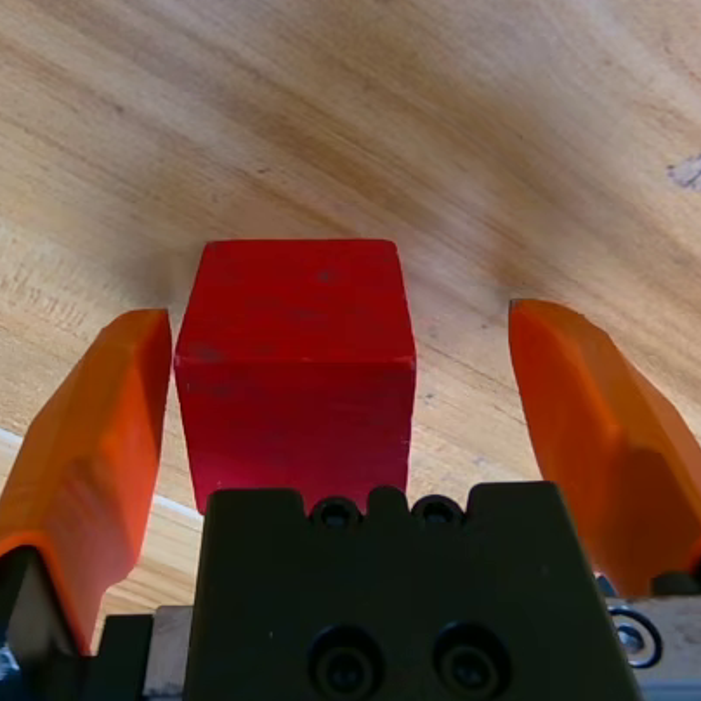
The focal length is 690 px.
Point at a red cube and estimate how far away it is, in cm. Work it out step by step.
Position in the image: (295, 365)
Endpoints: (176, 378), (415, 367)
Apparent size = sqrt((415 - 176)^2 + (378 - 367)^2) = 239 px
Real size: about 3.8 cm
Distance from the camera = focal length * real size / apparent size = 690 * 3.8 / 239 = 11.0 cm
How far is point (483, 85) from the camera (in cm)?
12.5
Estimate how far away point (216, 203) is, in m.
0.14
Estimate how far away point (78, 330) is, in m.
0.16
